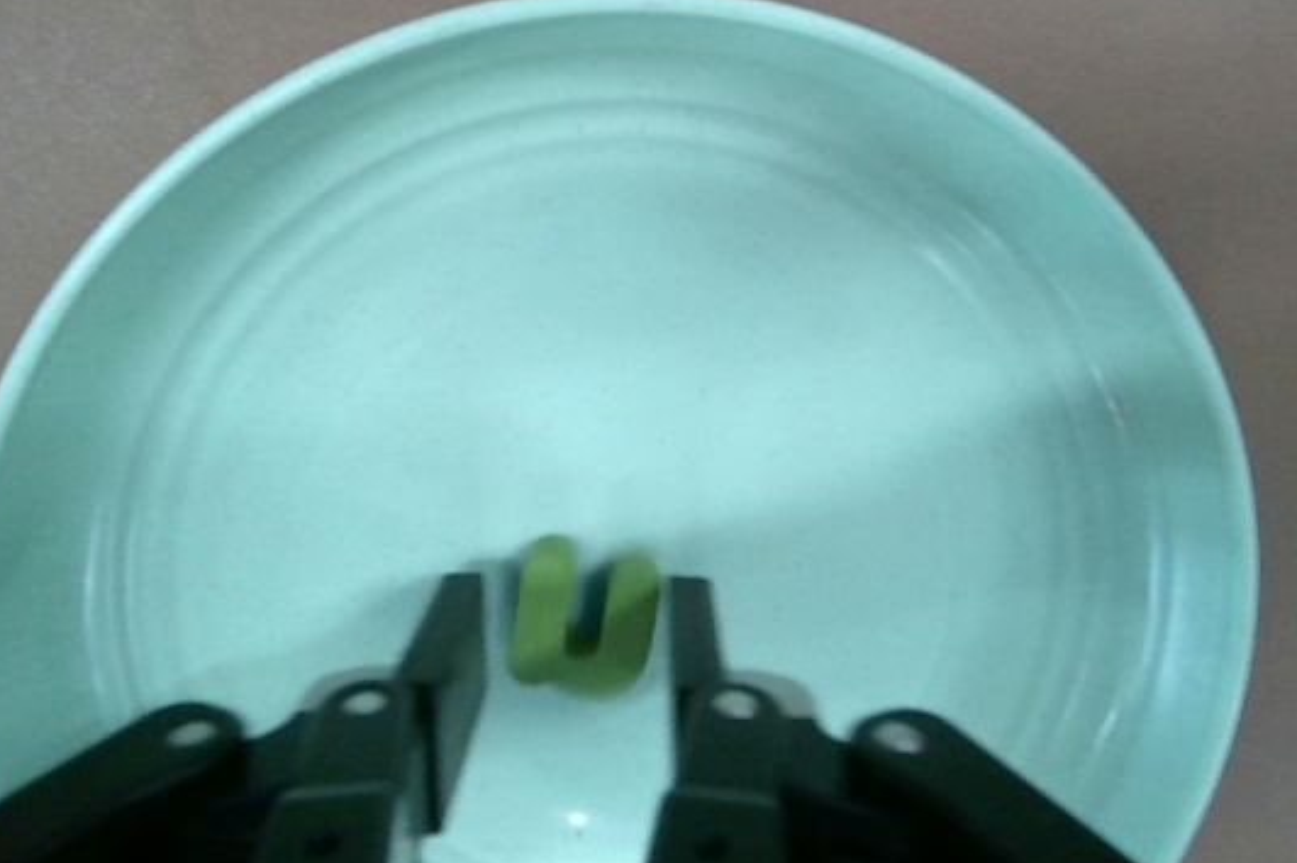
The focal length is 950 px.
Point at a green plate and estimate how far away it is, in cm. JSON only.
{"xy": [710, 284], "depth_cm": 15.5}
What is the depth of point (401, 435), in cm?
15.5
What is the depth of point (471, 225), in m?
0.149
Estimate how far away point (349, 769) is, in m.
0.105
